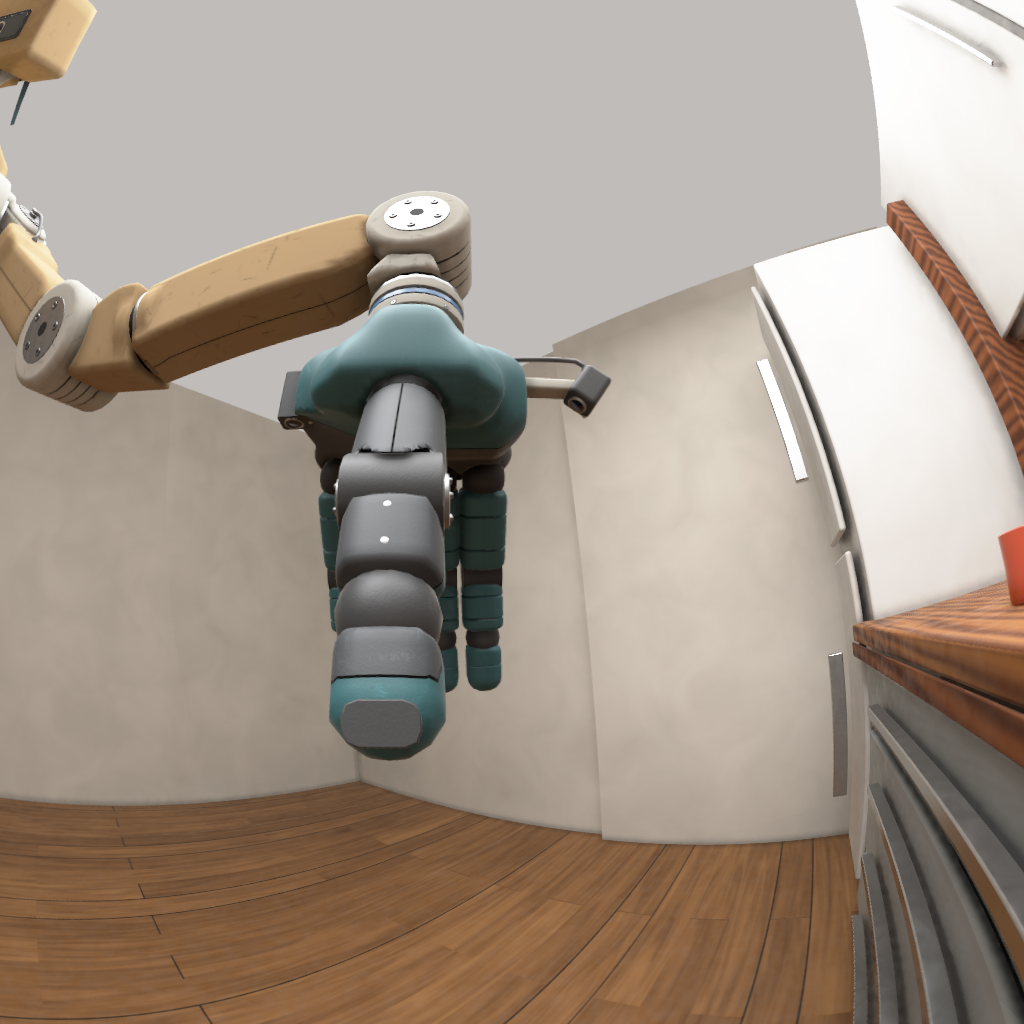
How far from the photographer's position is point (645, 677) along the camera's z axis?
1759mm

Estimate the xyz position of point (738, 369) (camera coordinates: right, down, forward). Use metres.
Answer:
(1.055, -0.663, 1.789)

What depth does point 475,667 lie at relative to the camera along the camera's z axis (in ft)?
0.884

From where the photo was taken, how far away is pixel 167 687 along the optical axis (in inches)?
73.70

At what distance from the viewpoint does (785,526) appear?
5.082ft

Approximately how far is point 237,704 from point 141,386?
276.5 centimetres

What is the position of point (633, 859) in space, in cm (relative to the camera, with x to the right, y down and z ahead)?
(50.9, 145.5, 139.0)

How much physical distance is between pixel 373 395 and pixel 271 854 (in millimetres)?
2259

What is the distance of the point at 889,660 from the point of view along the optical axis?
537 millimetres

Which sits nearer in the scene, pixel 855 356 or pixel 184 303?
pixel 184 303

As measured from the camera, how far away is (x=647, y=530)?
191.2cm

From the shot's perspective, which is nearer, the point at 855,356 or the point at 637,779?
the point at 855,356

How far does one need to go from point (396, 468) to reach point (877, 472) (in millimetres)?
1346

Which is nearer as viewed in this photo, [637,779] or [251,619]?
[637,779]

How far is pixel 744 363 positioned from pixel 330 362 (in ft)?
6.818

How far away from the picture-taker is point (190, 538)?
88.42 inches

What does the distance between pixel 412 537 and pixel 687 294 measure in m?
2.426

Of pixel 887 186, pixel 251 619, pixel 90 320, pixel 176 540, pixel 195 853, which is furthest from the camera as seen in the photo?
pixel 251 619

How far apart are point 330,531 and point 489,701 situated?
226.9 centimetres

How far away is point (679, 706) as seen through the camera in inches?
64.50

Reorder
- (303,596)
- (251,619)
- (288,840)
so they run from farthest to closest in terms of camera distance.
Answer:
(303,596), (251,619), (288,840)

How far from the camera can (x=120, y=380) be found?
0.773ft

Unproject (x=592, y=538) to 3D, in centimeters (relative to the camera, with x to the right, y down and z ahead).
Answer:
(38.3, 12.6, 206.7)
